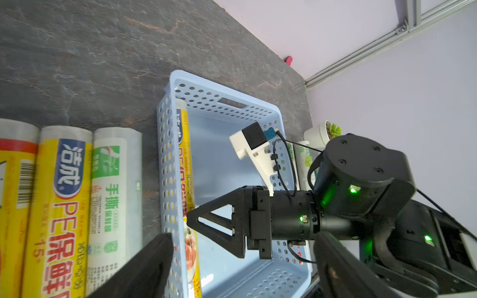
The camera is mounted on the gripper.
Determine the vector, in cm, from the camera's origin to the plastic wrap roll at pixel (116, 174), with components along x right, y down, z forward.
[-13.2, 2.8, 17.9]
